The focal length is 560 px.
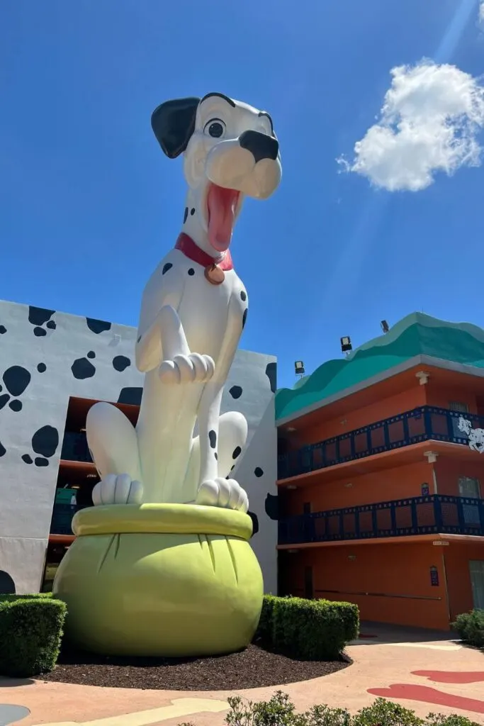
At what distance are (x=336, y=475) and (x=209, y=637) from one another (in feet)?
39.4

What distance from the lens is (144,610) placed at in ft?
20.6

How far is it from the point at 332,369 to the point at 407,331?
3.91 metres

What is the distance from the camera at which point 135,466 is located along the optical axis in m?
7.57

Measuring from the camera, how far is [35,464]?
16250 millimetres

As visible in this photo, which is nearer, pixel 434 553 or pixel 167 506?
pixel 167 506

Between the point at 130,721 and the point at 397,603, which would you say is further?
the point at 397,603

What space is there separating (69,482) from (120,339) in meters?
6.14

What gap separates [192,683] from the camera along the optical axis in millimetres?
5469

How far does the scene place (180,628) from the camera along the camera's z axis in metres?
6.36

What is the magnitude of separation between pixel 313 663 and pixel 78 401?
42.0 ft

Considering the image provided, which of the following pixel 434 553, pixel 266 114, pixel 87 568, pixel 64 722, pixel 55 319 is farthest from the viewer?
pixel 55 319

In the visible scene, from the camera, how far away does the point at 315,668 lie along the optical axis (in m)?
6.61

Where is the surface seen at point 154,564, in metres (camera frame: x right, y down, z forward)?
(-1.01, 2.31, 6.43)

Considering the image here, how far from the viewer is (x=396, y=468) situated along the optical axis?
52.9 feet

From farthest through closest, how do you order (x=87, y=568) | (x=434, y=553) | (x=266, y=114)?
(x=434, y=553), (x=266, y=114), (x=87, y=568)

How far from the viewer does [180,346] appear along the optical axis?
714 cm

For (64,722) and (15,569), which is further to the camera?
(15,569)

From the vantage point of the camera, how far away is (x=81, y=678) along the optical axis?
5.58 m

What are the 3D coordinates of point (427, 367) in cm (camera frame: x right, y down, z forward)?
(466, 12, 1409)

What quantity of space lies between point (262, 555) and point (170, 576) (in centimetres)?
1266

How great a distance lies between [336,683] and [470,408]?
11.5 meters

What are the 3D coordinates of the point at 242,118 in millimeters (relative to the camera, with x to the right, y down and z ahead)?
(0, -3402, 7820)
